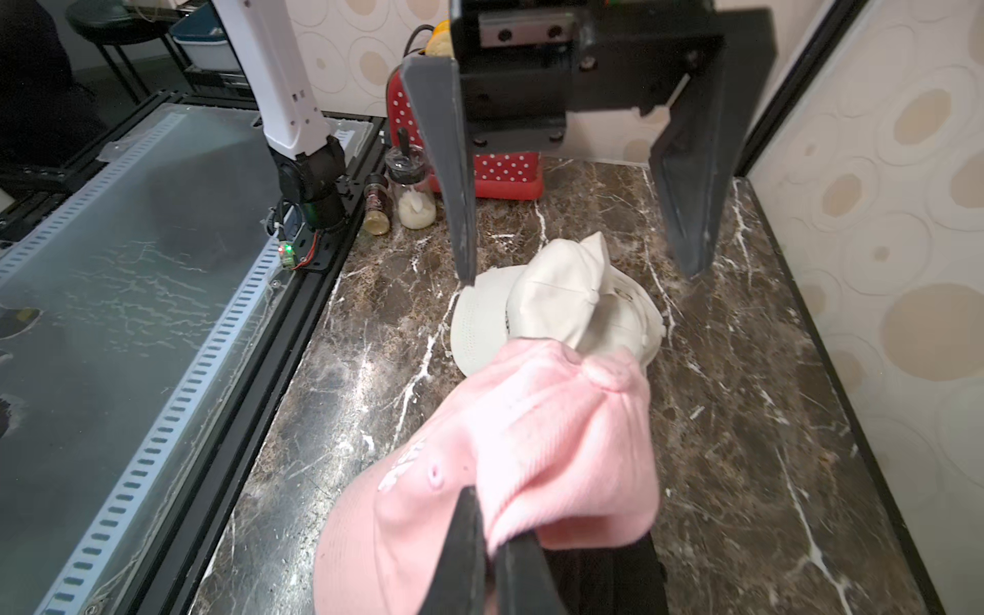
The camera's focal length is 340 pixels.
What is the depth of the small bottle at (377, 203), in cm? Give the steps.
Physical span: about 11.0 cm
Endpoints: (376, 235), (378, 173)
Span in pixels = sqrt((378 - 376)^2 + (235 - 173)^2) = 62 px
Depth = focal length * physical span / span in pixels = 340 * 11.0 / 62 = 60.3 cm
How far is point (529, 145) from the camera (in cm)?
18.3
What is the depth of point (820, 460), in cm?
40.6
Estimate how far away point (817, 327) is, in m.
0.530
